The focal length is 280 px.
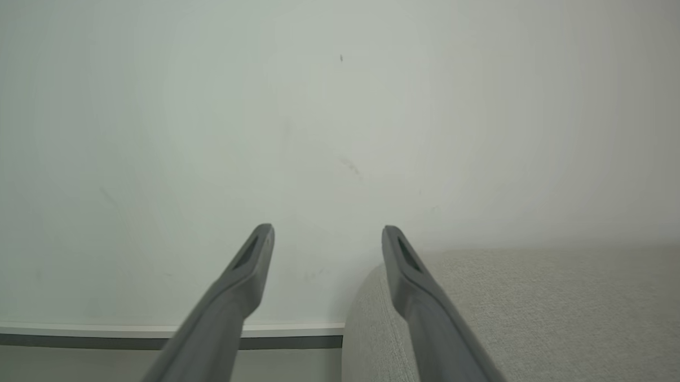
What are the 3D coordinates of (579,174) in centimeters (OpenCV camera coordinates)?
(43.5, -3.0, 50.4)

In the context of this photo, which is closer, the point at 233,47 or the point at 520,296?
the point at 520,296

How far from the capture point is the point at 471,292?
29.6 cm

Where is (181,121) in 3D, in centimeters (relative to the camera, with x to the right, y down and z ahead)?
(-24.8, -10.8, 43.0)

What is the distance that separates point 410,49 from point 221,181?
0.361 meters

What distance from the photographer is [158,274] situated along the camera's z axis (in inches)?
20.34

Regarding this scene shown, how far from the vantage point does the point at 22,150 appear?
1.378ft

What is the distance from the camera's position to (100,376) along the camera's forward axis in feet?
1.630

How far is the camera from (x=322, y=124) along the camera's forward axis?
0.449 m

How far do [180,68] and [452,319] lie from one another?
0.478 meters

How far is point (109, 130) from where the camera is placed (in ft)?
1.393

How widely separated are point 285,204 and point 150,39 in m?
0.307

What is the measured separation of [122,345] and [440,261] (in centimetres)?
69.9

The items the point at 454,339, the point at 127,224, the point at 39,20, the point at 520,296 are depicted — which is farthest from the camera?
the point at 127,224

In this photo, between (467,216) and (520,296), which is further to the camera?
(467,216)

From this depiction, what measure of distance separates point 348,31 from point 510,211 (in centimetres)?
42.1

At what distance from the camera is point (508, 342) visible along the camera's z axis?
0.760ft

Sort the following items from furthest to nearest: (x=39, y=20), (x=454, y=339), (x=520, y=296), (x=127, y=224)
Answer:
1. (x=127, y=224)
2. (x=39, y=20)
3. (x=520, y=296)
4. (x=454, y=339)

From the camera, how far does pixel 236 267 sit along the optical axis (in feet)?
0.273

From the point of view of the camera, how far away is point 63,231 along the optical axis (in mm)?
471

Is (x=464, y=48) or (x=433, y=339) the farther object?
(x=464, y=48)

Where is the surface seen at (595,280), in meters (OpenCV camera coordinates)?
(0.287, 0.100, 0.299)

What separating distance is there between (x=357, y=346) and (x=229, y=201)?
0.319 m
